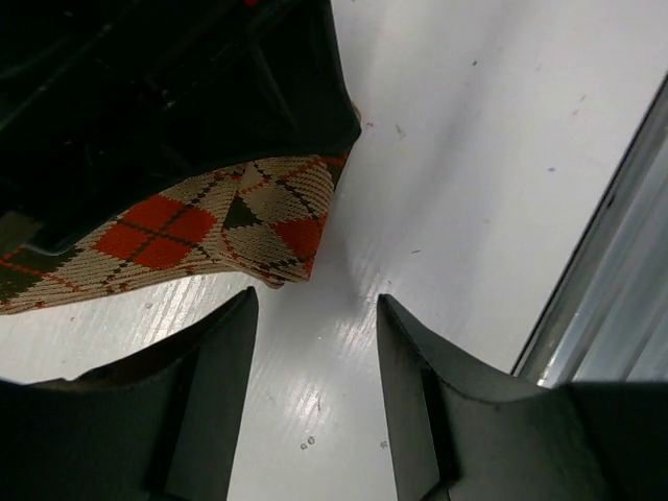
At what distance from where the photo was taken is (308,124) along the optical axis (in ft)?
0.480

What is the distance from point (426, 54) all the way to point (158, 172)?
0.139 metres

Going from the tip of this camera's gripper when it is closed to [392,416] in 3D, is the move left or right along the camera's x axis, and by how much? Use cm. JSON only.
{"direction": "right", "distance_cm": 2.3}

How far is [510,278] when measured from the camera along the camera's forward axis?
0.685 feet

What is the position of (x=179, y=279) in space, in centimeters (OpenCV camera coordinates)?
(-7.3, 1.2, 19.5)

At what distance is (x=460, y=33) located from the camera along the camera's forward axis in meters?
0.190

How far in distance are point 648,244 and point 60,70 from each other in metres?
0.255

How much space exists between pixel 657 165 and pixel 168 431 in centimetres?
24.6

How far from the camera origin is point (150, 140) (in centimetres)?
10.1

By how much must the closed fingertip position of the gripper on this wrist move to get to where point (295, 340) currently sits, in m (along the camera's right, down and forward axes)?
(-0.012, 0.026, 0.055)

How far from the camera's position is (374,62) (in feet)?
0.618

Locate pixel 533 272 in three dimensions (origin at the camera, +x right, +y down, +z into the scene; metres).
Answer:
(0.104, 0.010, 0.209)

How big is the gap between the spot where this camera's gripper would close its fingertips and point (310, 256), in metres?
0.029

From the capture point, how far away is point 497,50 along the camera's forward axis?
192mm

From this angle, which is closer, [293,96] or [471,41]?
[293,96]

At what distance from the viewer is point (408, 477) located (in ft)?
0.290

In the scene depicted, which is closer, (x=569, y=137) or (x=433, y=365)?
(x=433, y=365)

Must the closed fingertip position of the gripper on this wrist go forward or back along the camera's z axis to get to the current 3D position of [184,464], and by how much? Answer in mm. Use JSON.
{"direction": "back", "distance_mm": 70}

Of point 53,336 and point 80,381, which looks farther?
point 53,336

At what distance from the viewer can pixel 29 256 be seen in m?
0.176

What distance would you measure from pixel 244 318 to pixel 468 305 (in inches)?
4.99

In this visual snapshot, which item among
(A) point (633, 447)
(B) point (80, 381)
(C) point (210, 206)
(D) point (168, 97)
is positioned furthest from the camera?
(C) point (210, 206)

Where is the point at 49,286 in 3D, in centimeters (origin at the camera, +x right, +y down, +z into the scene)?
(-12.8, 1.5, 18.2)

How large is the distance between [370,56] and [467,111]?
53 millimetres

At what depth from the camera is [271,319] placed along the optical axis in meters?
0.202

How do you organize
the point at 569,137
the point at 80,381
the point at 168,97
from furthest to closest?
1. the point at 569,137
2. the point at 168,97
3. the point at 80,381

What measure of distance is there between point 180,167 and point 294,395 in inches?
5.37
